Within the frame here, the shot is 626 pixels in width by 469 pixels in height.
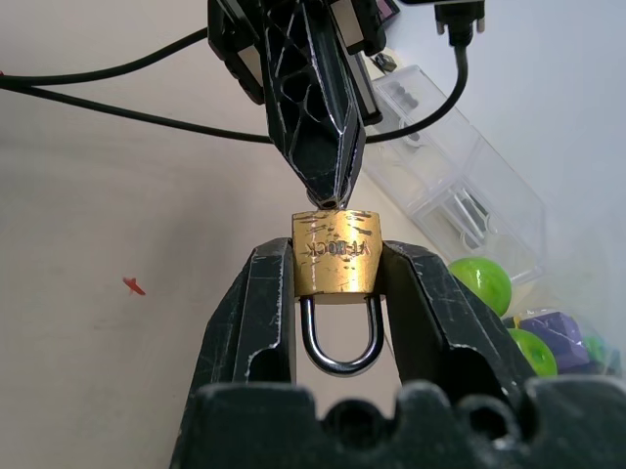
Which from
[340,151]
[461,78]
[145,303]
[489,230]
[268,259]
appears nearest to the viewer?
[268,259]

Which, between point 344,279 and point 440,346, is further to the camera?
point 344,279

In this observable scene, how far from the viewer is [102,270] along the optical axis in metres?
0.24

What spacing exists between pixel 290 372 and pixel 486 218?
446 mm

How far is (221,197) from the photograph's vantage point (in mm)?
330

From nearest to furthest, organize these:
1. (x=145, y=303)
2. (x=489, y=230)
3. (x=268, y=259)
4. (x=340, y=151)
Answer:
(x=268, y=259) → (x=340, y=151) → (x=145, y=303) → (x=489, y=230)

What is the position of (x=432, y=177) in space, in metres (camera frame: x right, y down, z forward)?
(0.149, -0.067, 0.465)

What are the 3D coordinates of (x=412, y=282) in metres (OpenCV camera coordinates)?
(0.021, 0.010, 0.077)

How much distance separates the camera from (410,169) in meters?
0.47

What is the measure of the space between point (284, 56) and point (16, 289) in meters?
0.19

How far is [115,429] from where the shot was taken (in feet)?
0.66

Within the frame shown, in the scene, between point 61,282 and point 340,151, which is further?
point 61,282

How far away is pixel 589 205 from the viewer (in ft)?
1.74

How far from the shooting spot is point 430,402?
5.9 cm

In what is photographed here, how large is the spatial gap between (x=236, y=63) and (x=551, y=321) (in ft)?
1.45

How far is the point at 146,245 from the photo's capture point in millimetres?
266

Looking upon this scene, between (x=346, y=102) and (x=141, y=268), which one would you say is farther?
(x=141, y=268)

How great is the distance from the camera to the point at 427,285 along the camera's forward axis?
0.07 meters

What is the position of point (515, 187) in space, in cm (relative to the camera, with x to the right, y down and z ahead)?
(30.3, -6.7, 56.4)

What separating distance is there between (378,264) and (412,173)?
15.68 inches

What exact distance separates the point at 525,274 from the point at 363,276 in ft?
1.44

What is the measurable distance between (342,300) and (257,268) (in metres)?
0.03

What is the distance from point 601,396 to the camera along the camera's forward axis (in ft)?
0.18
